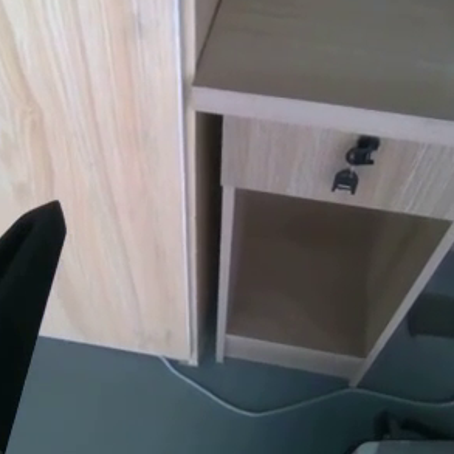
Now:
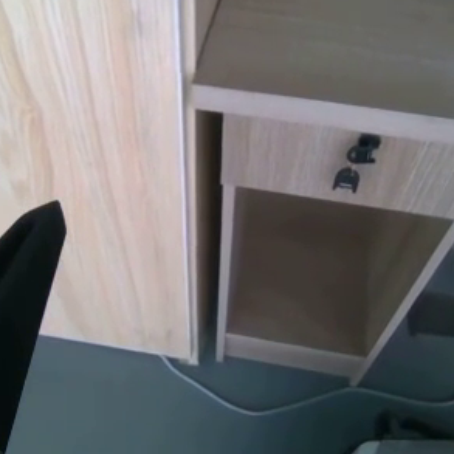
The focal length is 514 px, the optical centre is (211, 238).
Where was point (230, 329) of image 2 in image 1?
[229, 330]
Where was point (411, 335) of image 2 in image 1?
[410, 336]
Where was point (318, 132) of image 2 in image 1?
[317, 134]
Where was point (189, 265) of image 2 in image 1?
[189, 266]
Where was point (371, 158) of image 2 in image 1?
[369, 160]
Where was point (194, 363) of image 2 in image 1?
[194, 364]
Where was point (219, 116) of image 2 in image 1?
[218, 118]
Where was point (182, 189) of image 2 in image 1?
[182, 191]
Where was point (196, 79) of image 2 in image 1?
[195, 81]
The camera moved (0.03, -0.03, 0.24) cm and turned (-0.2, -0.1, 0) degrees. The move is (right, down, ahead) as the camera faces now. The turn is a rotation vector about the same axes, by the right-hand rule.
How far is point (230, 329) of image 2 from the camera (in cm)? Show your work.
In image 1: (229, 330)
Lens distortion: small
With the camera's turn undone = (229, 330) rotated by (0.2, 0.1, 0) degrees = (230, 328)
Shift in y = 328 - 329 = -1 px, too small to triangulate
Depth ~ 91.6 cm
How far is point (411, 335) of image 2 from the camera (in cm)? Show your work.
In image 1: (410, 336)
Lens distortion: small
With the camera's turn undone = (410, 336) rotated by (0.2, 0.1, 0) degrees = (411, 334)
Shift in y = 334 - 335 = -1 px, too small to triangulate
Depth ~ 105.7 cm
